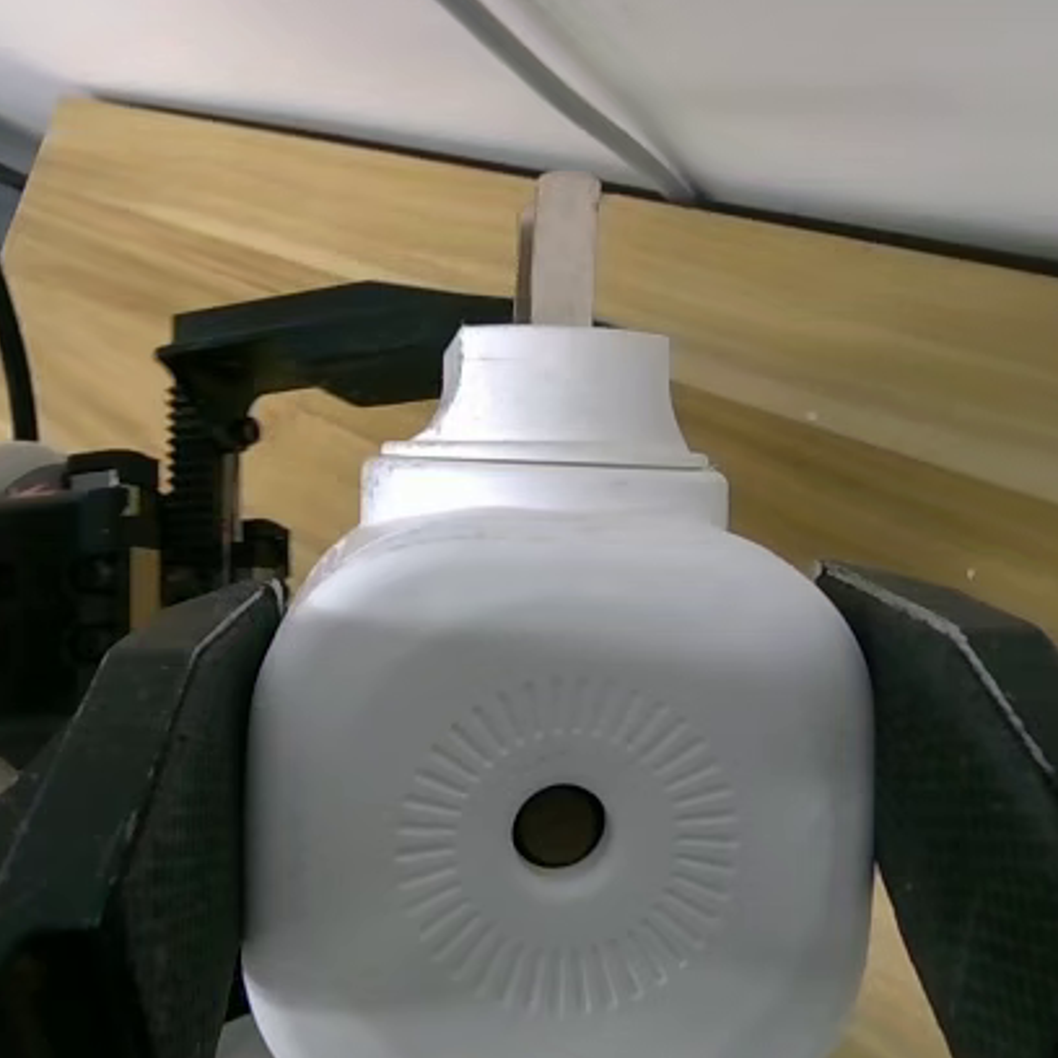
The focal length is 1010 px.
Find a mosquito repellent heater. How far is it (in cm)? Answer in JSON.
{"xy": [551, 838], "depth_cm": 8.7}
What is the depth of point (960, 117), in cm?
21.7
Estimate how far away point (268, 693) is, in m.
0.085
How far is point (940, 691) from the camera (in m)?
0.079
